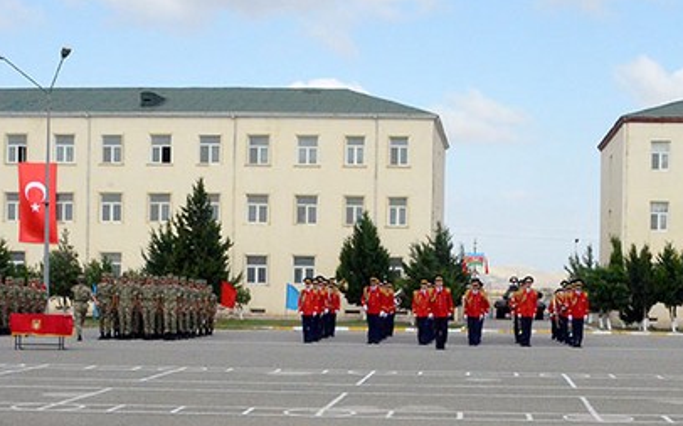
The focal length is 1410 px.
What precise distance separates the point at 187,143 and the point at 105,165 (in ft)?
15.6

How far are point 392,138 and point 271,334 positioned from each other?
31.0 metres

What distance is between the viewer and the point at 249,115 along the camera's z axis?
7957 centimetres

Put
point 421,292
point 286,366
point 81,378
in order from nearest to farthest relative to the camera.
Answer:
point 81,378 → point 286,366 → point 421,292

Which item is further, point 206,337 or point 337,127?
point 337,127

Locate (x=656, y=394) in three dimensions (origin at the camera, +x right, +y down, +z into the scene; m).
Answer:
(4.79, 2.77, 21.11)

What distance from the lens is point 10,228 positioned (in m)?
80.9

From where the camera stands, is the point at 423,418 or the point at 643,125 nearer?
the point at 423,418

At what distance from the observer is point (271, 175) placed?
7934 centimetres

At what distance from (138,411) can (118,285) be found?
2381cm

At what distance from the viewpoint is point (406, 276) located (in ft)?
226

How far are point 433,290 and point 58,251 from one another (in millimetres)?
37667

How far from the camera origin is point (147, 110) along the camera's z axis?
80.2 metres

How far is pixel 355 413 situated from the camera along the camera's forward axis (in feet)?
56.7

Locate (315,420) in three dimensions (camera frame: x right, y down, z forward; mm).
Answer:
(-297, 2392, 16360)

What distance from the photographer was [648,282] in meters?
61.8

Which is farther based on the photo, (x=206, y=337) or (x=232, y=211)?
(x=232, y=211)

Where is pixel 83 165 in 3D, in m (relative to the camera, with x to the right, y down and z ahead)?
(-14.37, -2.63, 80.21)

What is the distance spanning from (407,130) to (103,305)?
39779 mm

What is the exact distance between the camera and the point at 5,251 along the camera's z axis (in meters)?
70.8

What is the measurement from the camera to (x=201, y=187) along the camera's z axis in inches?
2793

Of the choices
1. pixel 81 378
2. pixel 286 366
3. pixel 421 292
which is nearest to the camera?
pixel 81 378

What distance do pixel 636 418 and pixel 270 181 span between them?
6291 centimetres
